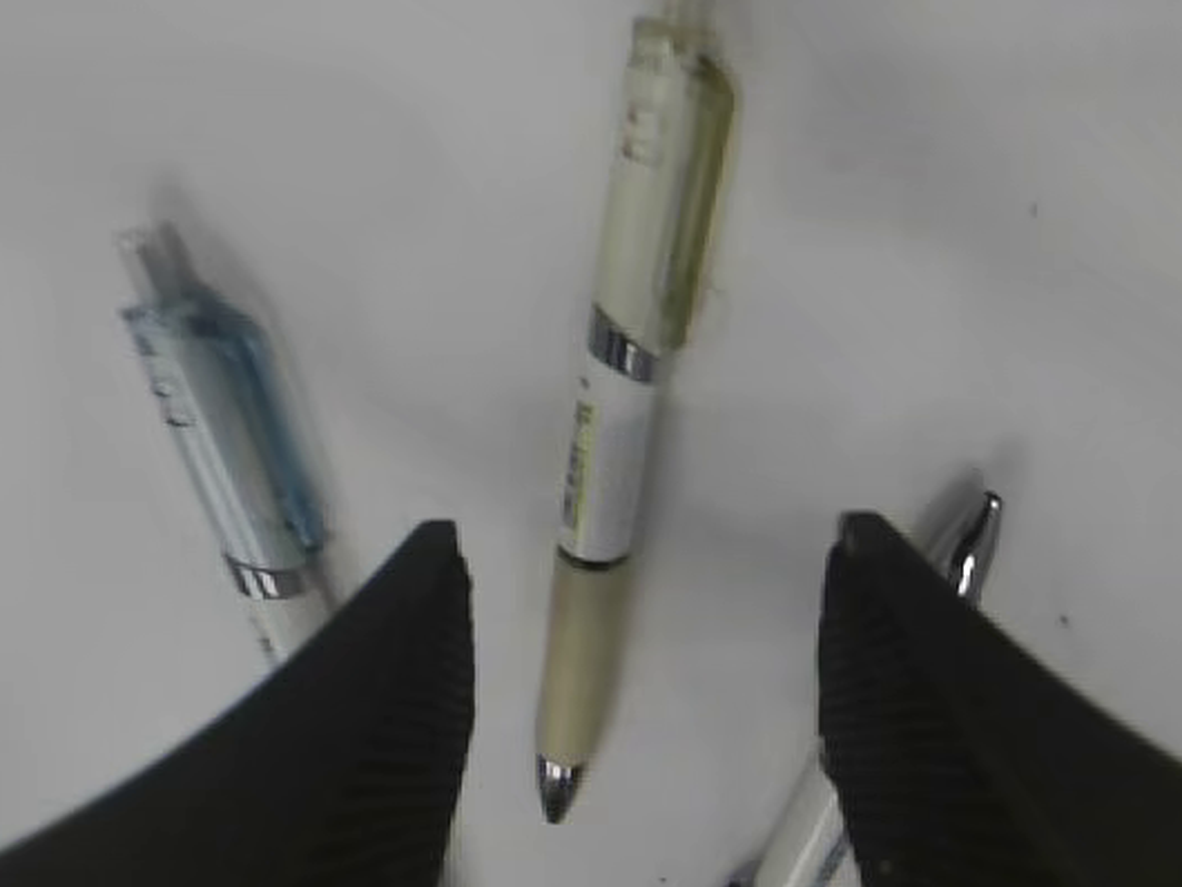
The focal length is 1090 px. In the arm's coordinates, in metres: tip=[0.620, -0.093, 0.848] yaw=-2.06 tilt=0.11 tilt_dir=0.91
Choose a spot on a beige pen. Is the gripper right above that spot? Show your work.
Beige pen: pixel (625, 426)
Going straight down, the gripper lands at: (666, 371)
Error right in the image: about -0.006 m
Error up in the image: about -0.009 m
Image right, in the arm's axes = (cos(yaw), sin(yaw)) = (cos(-2.06), sin(-2.06)) = (-0.470, -0.883)
Image up, in the arm's axes = (-sin(yaw), cos(yaw)) = (0.883, -0.470)
Move = error right * image right + error up * image up = -0.006 * (-0.470, -0.883) + (-0.009) * (0.883, -0.470) = (-0.005, 0.010) m
Goal = tip + move = (0.620, -0.093) + (-0.005, 0.010) = (0.615, -0.083) m
Distance to move = sqrt((-0.005)^2 + 0.010^2) = 0.011 m
Lined up (within 0.02 m)? 0.011 < 0.02, so yes
